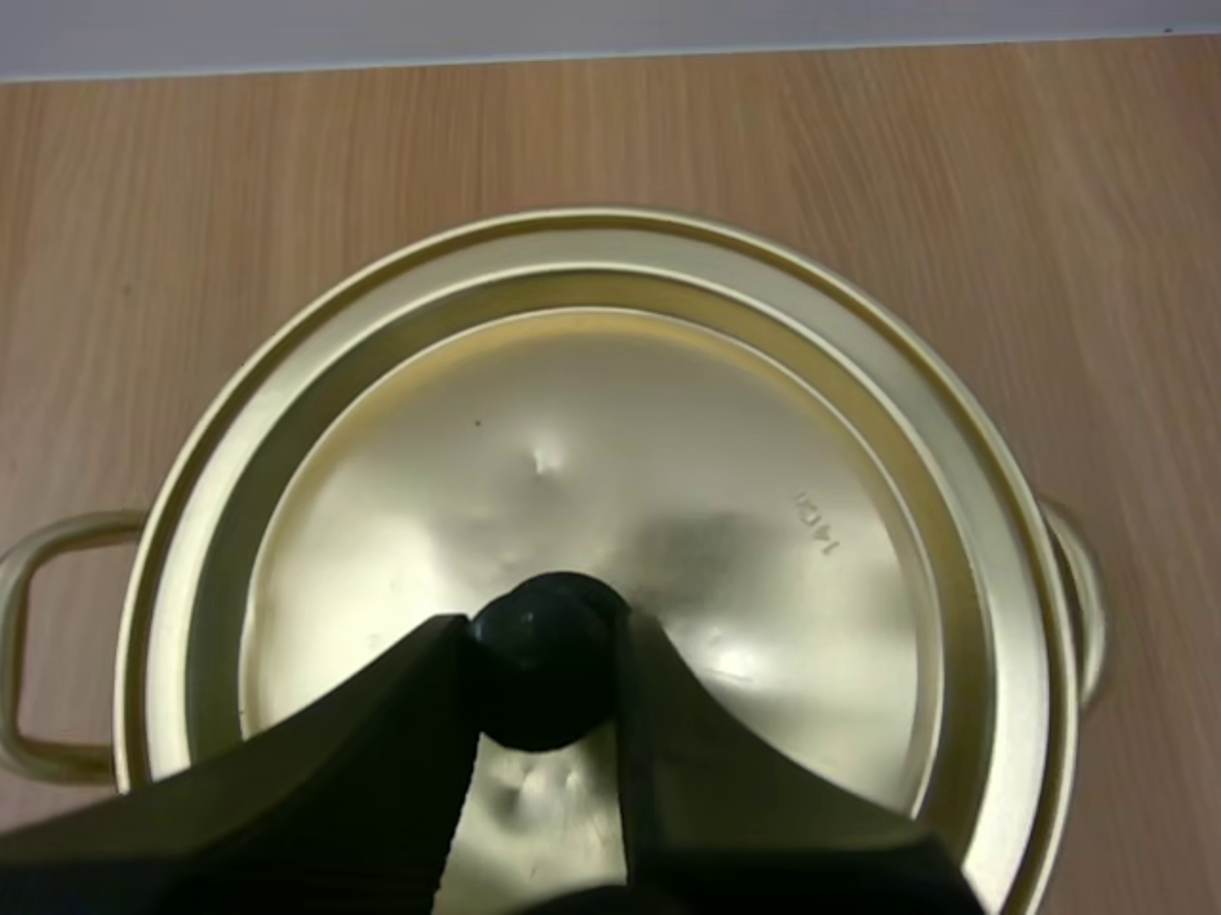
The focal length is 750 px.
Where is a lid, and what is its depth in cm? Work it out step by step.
Pixel: (645, 401)
Opposite edges: (176, 468), (1058, 593)
Apparent span = √((1058 - 176)² + (593 - 468)²) = 891 px
Physical span ≈ 18.5 cm
Depth = focal length × physical span / apparent span = 750 × 18.5 / 891 = 15.6 cm
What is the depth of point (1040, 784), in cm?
13.8
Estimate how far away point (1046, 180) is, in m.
0.266
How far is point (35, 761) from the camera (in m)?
0.212
